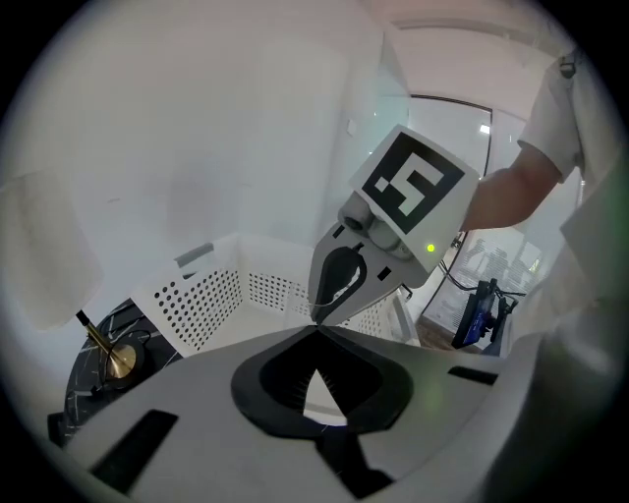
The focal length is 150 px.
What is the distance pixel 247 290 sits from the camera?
383 mm

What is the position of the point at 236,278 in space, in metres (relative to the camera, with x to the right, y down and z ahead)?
(-0.196, 0.065, 0.343)

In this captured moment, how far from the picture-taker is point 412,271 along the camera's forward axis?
10.8cm

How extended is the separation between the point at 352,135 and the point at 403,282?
1022 millimetres

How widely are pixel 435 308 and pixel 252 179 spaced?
6.811 ft

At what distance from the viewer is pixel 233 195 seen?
0.479 meters

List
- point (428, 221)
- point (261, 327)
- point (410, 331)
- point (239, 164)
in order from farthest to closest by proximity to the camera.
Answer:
point (239, 164)
point (261, 327)
point (410, 331)
point (428, 221)

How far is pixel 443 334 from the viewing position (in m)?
1.326

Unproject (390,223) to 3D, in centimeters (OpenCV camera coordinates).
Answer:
(5.3, -2.0, 9.5)

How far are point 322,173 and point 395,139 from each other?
0.756 metres

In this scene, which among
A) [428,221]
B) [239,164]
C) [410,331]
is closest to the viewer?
[428,221]

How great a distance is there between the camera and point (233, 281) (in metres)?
0.333

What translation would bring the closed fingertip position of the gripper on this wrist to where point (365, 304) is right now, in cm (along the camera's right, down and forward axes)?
(3.9, -0.6, 2.0)

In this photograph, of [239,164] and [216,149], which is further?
[239,164]

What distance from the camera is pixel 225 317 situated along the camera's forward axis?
1.052 ft

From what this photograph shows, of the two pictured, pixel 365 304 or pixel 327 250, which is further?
pixel 327 250

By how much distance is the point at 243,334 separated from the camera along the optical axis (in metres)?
0.311

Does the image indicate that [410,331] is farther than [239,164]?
No

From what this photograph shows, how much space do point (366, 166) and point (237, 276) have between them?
36.2 centimetres

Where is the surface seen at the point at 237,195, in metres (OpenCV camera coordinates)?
(-0.284, -0.213, 0.488)

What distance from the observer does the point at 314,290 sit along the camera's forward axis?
165 mm

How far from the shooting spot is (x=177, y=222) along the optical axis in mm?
367

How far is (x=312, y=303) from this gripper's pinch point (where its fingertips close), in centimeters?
5.6

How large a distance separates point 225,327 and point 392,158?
0.434 m

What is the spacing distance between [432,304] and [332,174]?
5.652ft

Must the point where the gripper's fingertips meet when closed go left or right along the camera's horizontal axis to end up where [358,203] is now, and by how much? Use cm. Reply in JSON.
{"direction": "right", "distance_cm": 2.7}

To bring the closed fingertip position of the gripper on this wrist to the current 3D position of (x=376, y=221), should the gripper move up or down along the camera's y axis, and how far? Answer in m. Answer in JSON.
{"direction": "up", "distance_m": 0.079}
